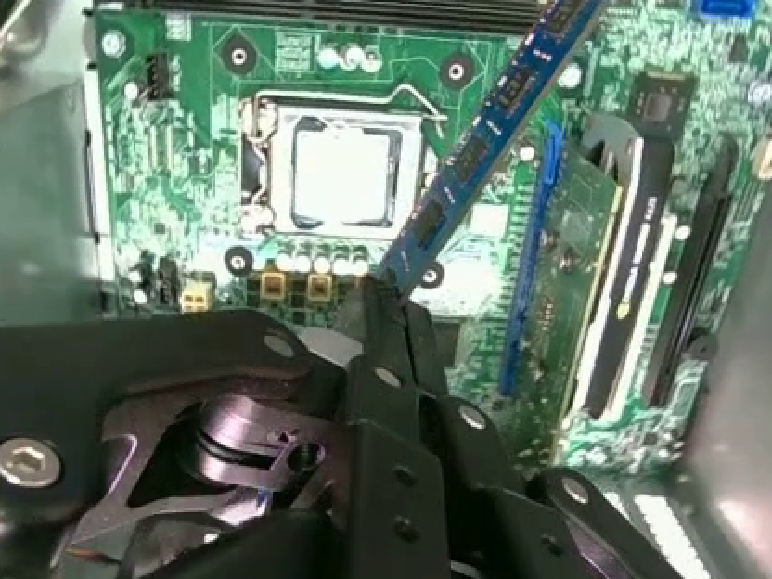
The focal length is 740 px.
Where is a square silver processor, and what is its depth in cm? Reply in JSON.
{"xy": [346, 166], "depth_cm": 26.3}
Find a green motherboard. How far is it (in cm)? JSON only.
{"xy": [277, 147], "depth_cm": 26.1}
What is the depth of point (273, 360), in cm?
11.5
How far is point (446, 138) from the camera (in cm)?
26.2
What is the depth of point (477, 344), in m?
0.302
